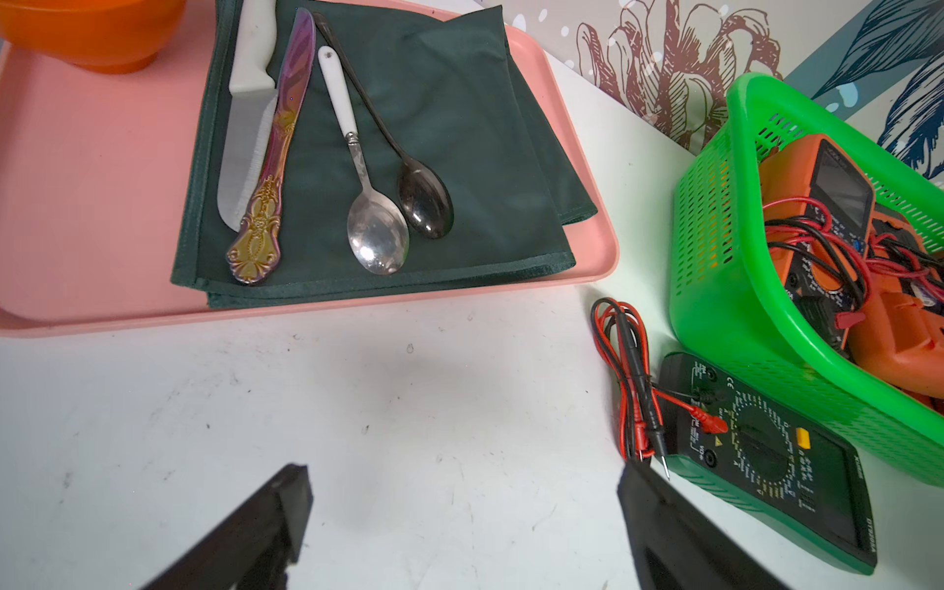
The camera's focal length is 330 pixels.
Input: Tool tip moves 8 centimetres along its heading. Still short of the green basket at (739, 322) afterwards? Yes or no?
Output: yes
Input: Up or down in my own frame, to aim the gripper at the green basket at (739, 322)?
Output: down
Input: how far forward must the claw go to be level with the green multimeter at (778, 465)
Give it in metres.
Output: approx. 0.087 metres
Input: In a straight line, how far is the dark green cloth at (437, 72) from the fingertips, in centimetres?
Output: approx. 29.3 centimetres
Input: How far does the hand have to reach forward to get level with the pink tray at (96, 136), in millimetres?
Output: approx. 142 millimetres
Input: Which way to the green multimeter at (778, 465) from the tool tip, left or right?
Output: right
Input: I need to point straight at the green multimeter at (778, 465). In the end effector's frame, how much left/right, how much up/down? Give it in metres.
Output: right 0.213 metres, down 0.115 metres
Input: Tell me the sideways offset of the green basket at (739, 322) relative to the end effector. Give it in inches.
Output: right 7.0 inches
